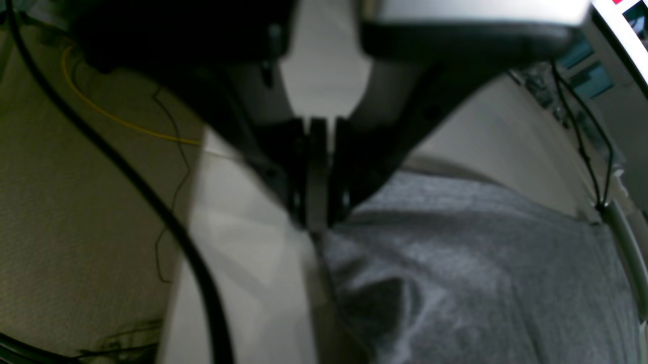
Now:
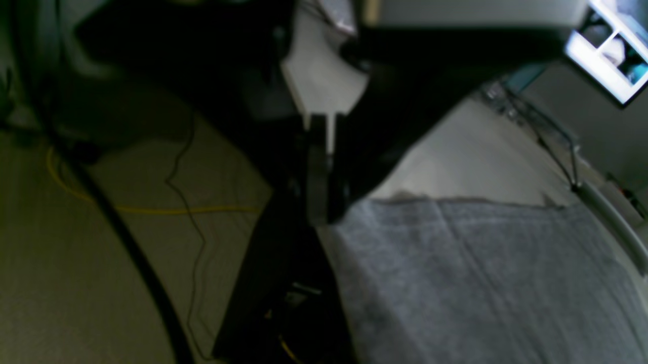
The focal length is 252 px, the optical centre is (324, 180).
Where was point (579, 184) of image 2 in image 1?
[606, 203]
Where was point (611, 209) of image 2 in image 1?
[630, 236]
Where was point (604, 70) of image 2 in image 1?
out of view
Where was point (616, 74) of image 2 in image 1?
out of view
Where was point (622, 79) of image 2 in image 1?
out of view
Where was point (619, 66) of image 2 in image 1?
out of view
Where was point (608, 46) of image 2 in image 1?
out of view
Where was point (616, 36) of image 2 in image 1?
out of view
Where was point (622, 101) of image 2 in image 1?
out of view
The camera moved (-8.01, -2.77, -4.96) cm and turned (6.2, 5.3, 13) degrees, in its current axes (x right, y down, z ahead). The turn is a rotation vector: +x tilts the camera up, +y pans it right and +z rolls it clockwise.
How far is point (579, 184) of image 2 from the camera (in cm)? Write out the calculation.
Match in image 1: (606, 203)
Lens distortion: too large to triangulate
Depth by eye ≈ 60.9 cm
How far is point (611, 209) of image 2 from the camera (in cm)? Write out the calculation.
Match in image 1: (630, 236)
Lens distortion: too large to triangulate
Depth by eye ≈ 53.9 cm
